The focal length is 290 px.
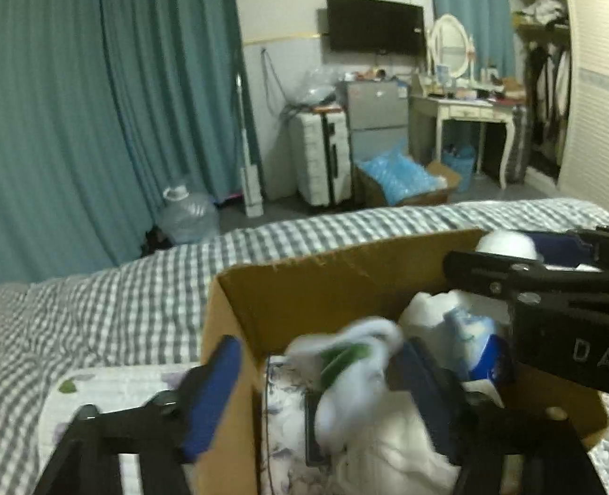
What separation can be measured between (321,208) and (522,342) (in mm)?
1848

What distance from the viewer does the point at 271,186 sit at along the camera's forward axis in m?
2.082

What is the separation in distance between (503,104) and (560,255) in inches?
86.83

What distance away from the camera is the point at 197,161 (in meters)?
1.928

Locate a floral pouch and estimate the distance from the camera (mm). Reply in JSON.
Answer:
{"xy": [288, 435], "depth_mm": 149}

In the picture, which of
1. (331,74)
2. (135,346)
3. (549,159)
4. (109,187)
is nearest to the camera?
(135,346)

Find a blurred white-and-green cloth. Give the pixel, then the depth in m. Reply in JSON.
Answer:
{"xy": [354, 351], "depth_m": 0.161}

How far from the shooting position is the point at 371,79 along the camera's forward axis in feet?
5.024

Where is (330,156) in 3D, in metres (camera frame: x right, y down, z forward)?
(0.149, -0.527, 1.629)

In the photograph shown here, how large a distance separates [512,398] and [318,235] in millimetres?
288

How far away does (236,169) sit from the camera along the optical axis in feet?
6.590

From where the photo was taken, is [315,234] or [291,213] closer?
[315,234]

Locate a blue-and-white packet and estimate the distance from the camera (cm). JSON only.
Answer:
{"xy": [486, 351], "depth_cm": 16.6}

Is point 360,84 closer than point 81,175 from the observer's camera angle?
No

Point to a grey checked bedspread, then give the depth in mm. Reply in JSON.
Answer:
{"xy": [86, 299], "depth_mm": 348}

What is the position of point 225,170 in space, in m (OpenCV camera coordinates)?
(-0.577, -0.564, 2.006)

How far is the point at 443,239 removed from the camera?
206mm

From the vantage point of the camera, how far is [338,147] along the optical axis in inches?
63.19

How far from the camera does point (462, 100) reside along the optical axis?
5.165 feet

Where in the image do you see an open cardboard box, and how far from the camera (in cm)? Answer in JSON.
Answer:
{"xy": [283, 290], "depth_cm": 20.5}

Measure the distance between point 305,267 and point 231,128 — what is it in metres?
1.925

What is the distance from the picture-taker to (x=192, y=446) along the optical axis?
0.198ft
